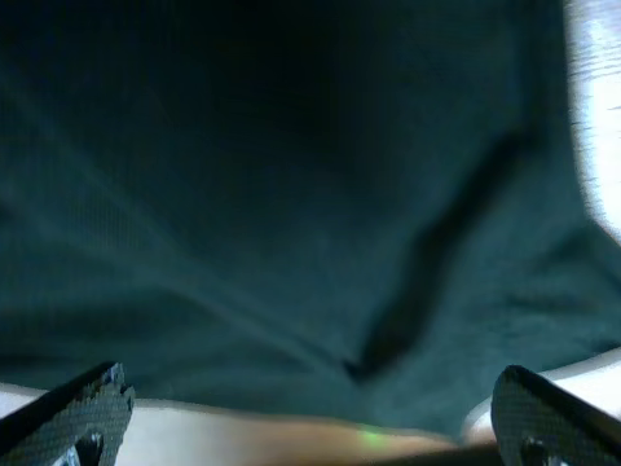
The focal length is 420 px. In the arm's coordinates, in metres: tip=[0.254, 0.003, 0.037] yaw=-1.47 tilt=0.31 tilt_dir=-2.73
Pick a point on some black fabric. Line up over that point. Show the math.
Black fabric: at (243, 199)
Where the gripper would land: (296, 246)
Error right in the picture ≈ -0.014 m
Error up in the picture ≈ 0.018 m
Picture right, in the arm's axes = (cos(yaw), sin(yaw)) = (cos(-1.47), sin(-1.47)) = (0.101, -0.995)
Picture up, in the arm's axes = (-sin(yaw), cos(yaw)) = (0.995, 0.101)
Move = error right × picture right + error up × picture up = -0.014 × (0.101, -0.995) + 0.018 × (0.995, 0.101) = (0.016, 0.016) m
Goal = tip + move = (0.254, 0.003) + (0.016, 0.016) = (0.270, 0.019) m
Distance to move = √(0.016² + 0.016²) = 0.023 m
Lined up before moving (within 0.02 m)? 0.023 ≥ 0.02, so no
